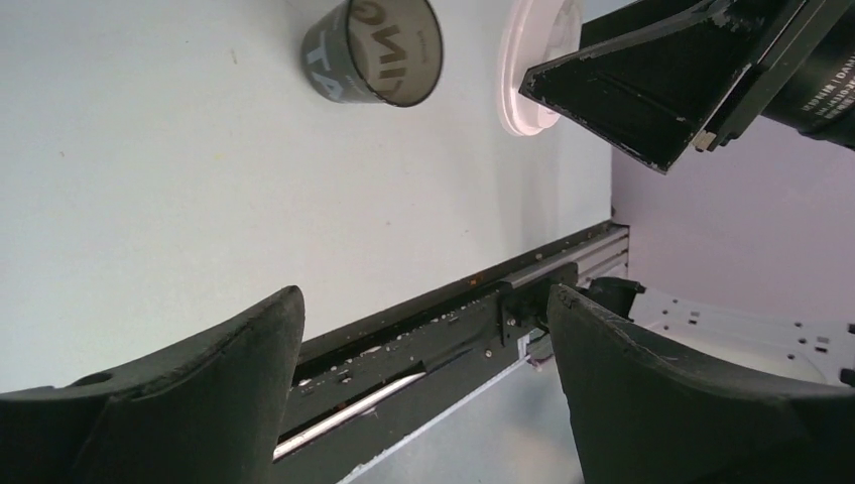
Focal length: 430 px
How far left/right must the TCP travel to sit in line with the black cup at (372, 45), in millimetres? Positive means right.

-44

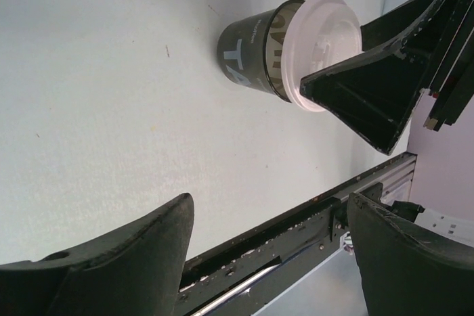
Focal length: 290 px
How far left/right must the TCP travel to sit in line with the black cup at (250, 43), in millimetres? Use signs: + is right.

-17

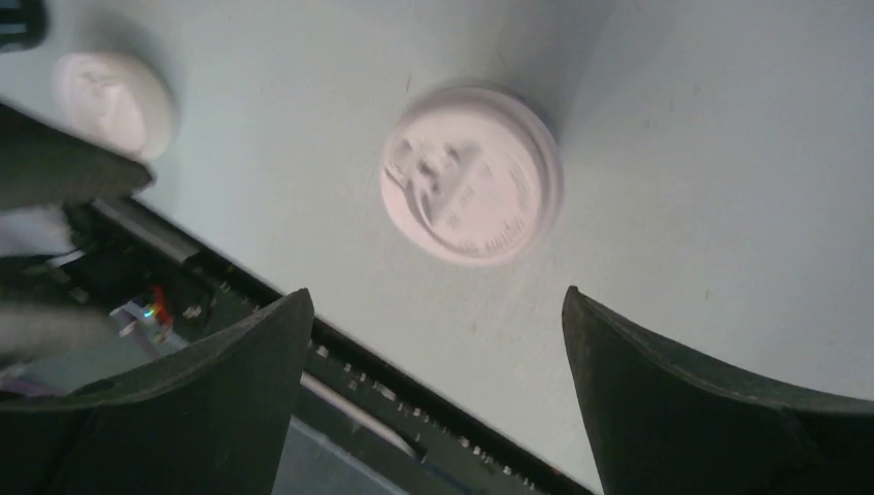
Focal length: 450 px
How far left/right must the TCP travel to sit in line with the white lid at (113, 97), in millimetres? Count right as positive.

-271

